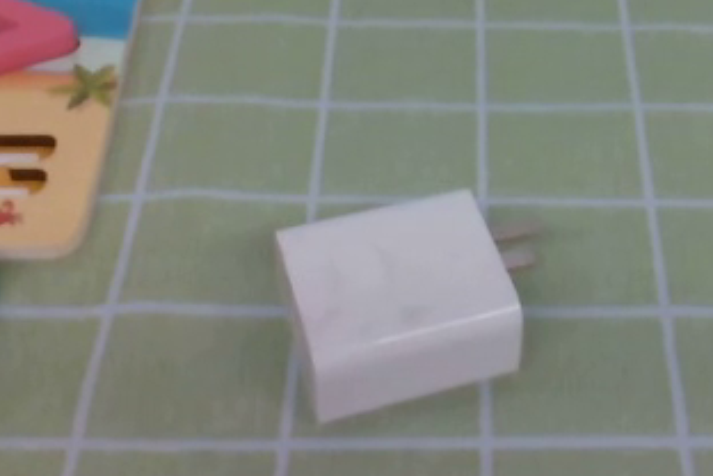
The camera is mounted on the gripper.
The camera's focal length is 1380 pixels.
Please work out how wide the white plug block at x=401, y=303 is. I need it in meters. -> Roughly 0.052 meters.
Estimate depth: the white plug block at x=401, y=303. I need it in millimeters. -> Roughly 328 millimeters.
